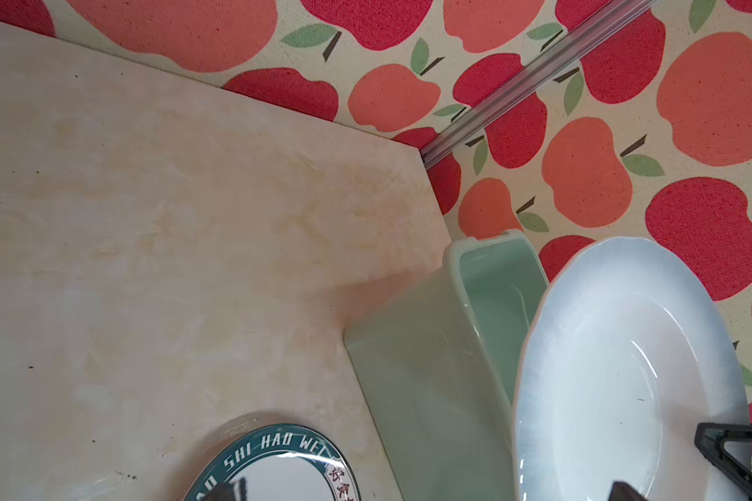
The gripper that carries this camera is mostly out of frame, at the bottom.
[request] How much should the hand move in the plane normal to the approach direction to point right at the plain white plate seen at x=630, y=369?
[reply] 5.4 inches right, 2.8 inches down
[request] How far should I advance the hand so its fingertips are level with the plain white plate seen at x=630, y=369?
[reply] 5.3 inches
